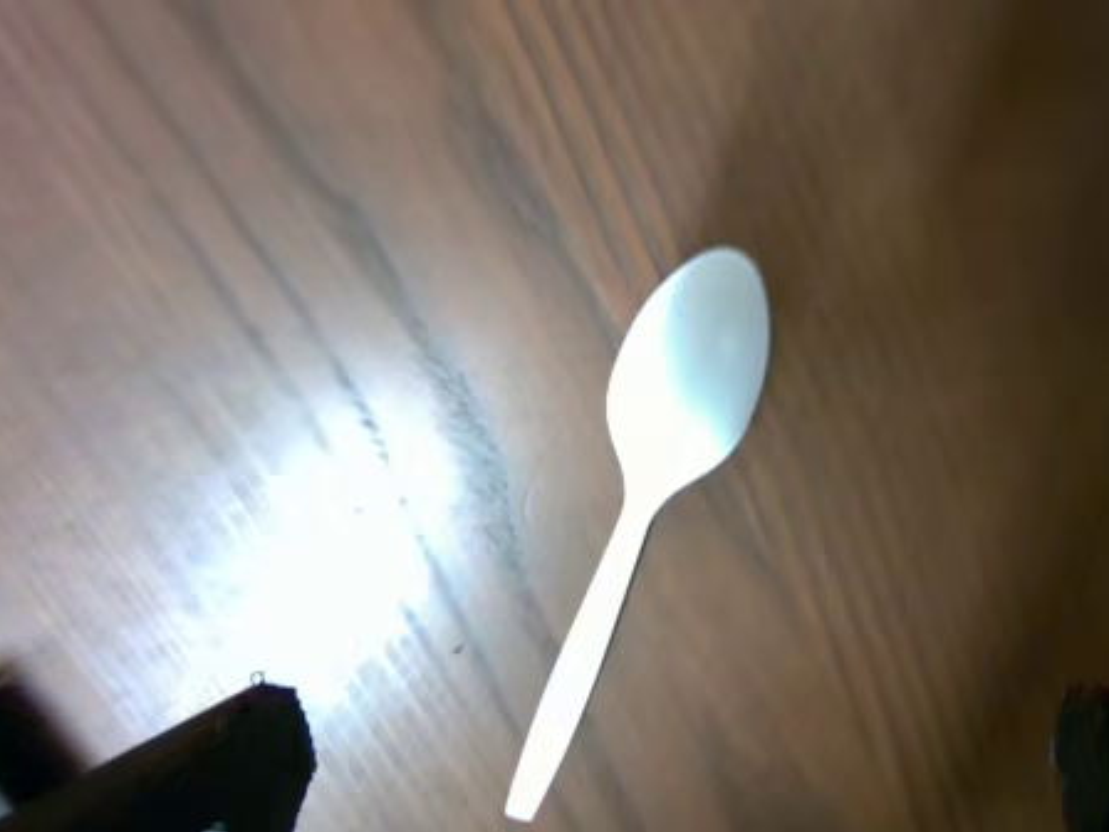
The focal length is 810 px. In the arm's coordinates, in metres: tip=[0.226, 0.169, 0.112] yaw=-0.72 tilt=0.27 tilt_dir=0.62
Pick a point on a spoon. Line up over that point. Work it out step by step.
Spoon: pixel (696, 347)
Spot straight below the gripper: (641, 483)
Offset right in the image ≈ 0.014 m
Offset up in the image ≈ 0.037 m
Image right, in the arm's axes = (cos(yaw), sin(yaw)) = (cos(-0.72), sin(-0.72)) = (0.752, -0.659)
Image up, in the arm's axes = (-sin(yaw), cos(yaw)) = (0.659, 0.752)
Move = offset right × image right + offset up × image up = 0.014 × (0.752, -0.659) + 0.037 × (0.659, 0.752) = (0.035, 0.019) m
Goal = tip + move = (0.226, 0.169) + (0.035, 0.019) = (0.261, 0.188) m
Distance to move = √(0.035² + 0.019²) = 0.040 m
Lined up before the move (within 0.02 m)? 0.040 ≥ 0.02, so no
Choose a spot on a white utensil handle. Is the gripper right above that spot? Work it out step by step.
White utensil handle: pixel (580, 657)
Spot straight below the gripper: (641, 483)
Offset right in the image ≈ -0.018 m
Offset up in the image ≈ -0.051 m
Image right, in the arm's axes = (cos(yaw), sin(yaw)) = (cos(-0.72), sin(-0.72)) = (0.752, -0.659)
Image up, in the arm's axes = (-sin(yaw), cos(yaw)) = (0.659, 0.752)
Move = offset right × image right + offset up × image up = -0.018 × (0.752, -0.659) + (-0.051) × (0.659, 0.752) = (-0.047, -0.026) m
Goal = tip + move = (0.226, 0.169) + (-0.047, -0.026) = (0.179, 0.143) m
Distance to move = √((-0.047)² + (-0.026)²) = 0.054 m
Lined up (within 0.02 m)? 0.054 ≥ 0.02, so no
